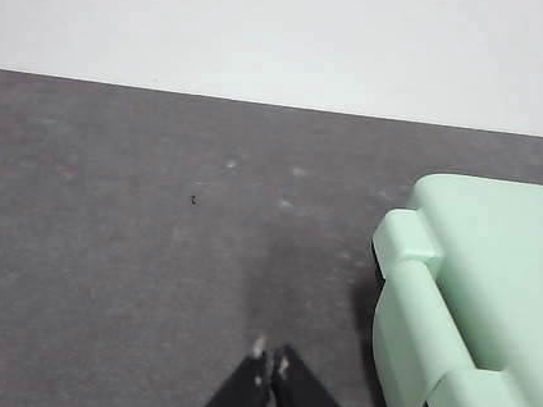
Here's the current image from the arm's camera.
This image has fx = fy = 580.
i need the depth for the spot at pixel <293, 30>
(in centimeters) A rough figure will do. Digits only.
68
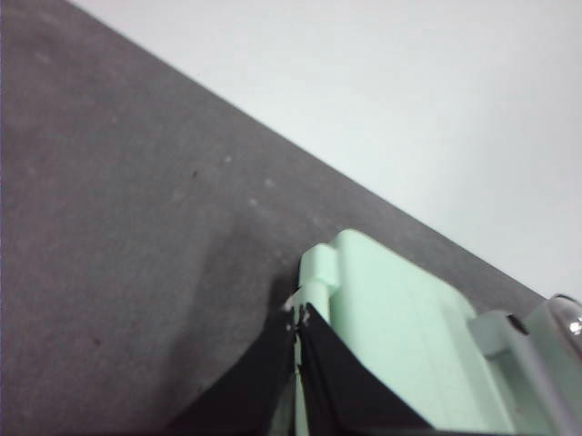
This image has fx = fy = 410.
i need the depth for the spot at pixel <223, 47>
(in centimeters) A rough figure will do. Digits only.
65
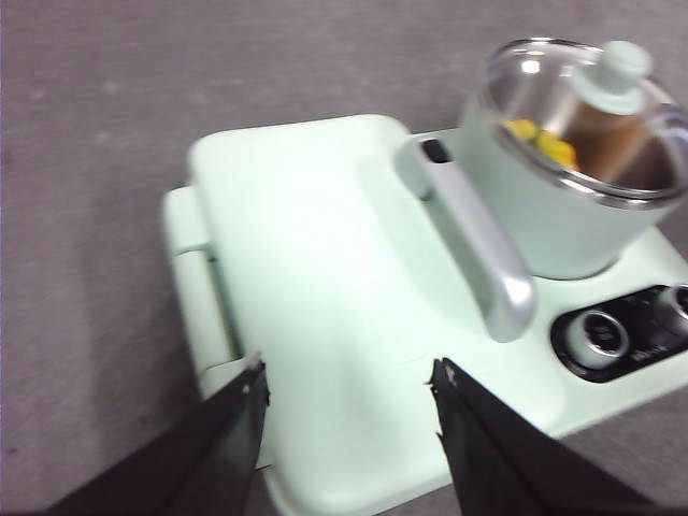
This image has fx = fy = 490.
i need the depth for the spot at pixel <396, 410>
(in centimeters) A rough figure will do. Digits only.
25
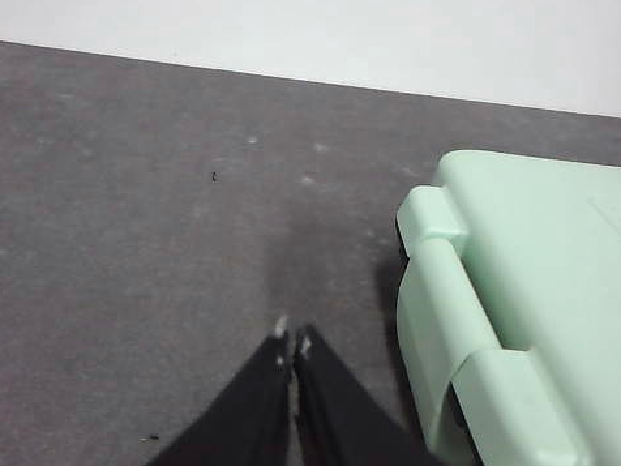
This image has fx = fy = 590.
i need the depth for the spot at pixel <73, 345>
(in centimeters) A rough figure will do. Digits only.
29
